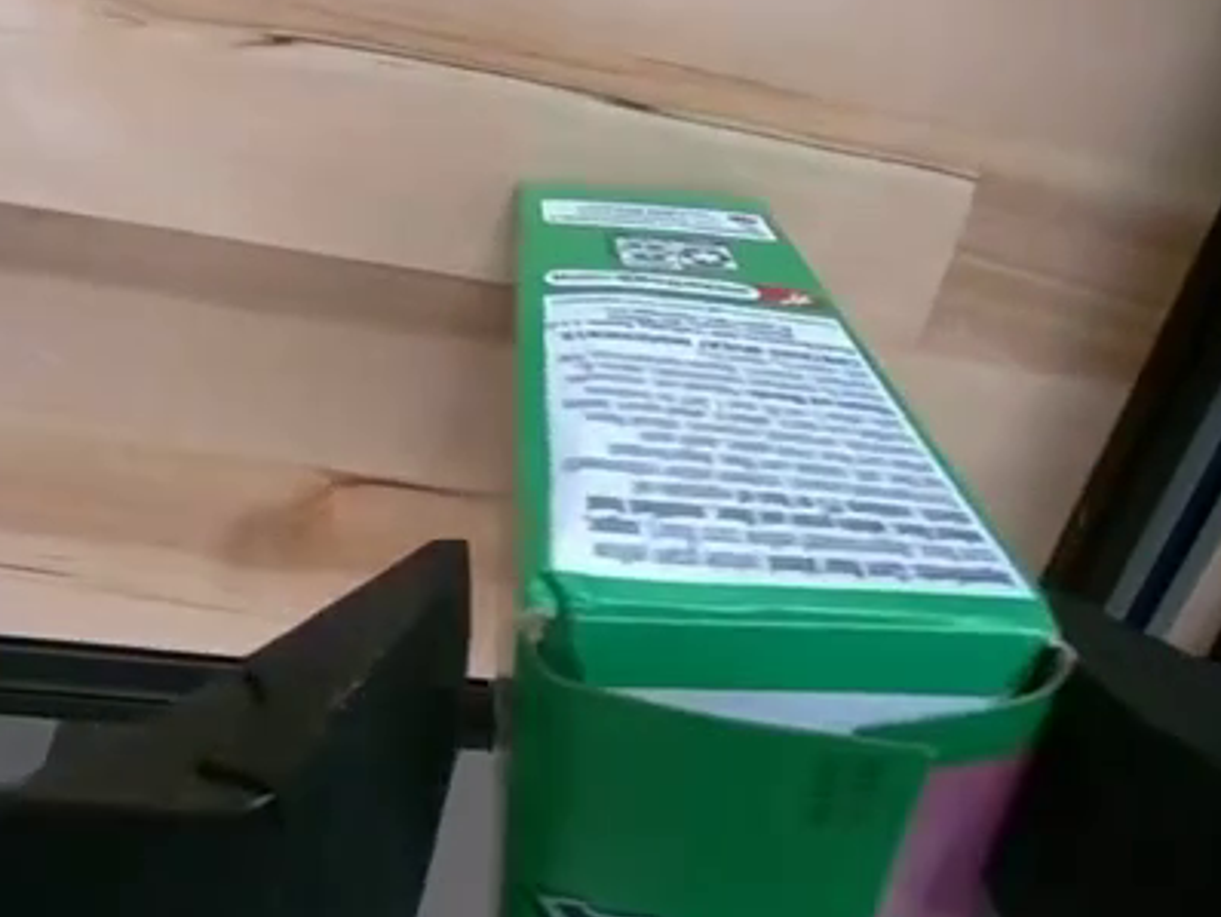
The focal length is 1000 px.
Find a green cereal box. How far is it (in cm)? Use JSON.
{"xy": [756, 467], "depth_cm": 8.7}
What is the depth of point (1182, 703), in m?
0.067
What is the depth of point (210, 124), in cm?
16.4
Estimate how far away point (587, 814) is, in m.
0.072
